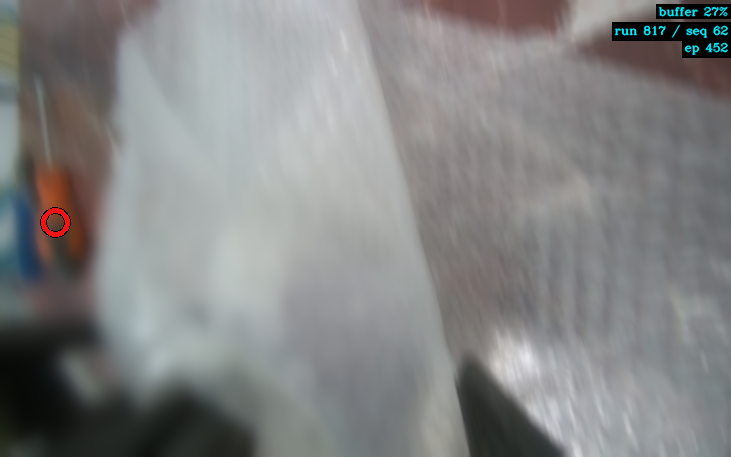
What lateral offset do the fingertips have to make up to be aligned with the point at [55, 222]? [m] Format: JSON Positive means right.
{"right_m": -0.308}

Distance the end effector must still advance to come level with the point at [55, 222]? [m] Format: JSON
{"answer_m": 0.167}

